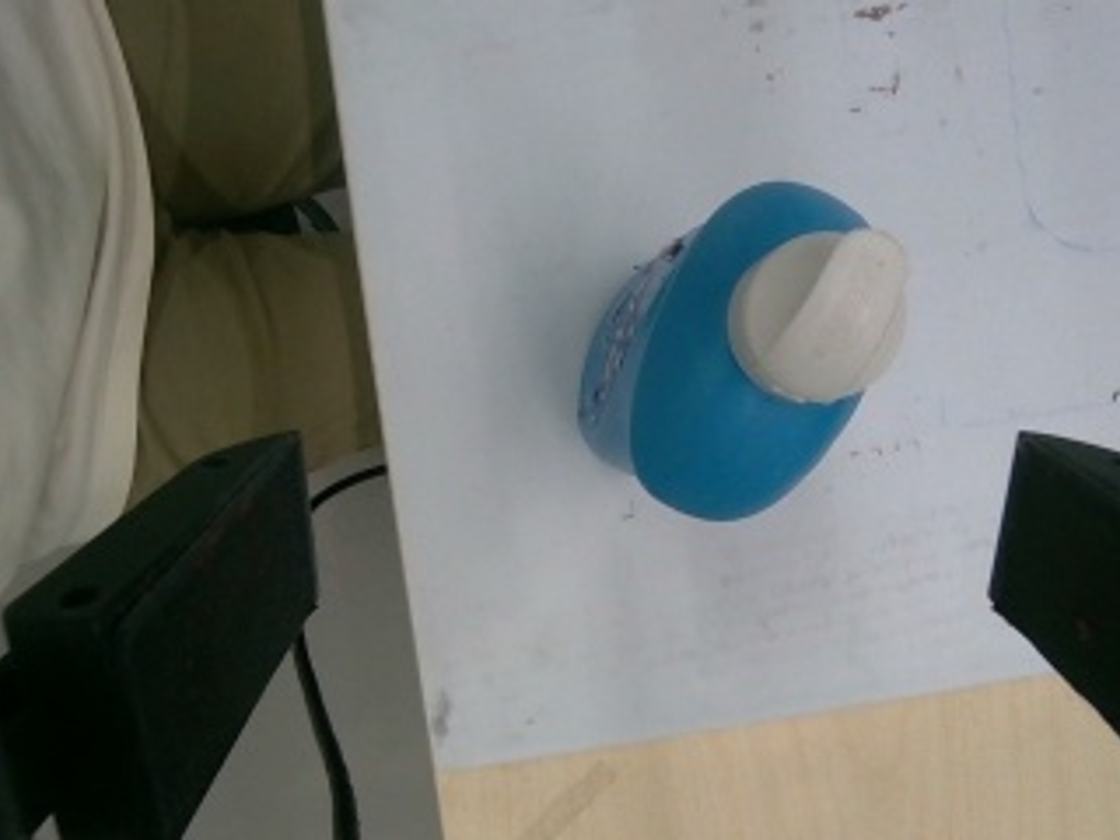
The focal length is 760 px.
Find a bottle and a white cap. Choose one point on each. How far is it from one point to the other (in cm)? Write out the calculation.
Bottle: at (754, 323), depth ≈ 14.6 cm
White cap: at (820, 295), depth ≈ 13.8 cm
Gap in the image plane ≈ 1.1 cm
Depth gap = 14.6 − 13.8 = 0.8 cm
Total distance = √(gap in the image plane² + depth gap²) = √(1.1² + 0.8²) = 1.4 cm
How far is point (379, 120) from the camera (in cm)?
32.2
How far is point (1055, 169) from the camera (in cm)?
34.8
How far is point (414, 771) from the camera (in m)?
1.004
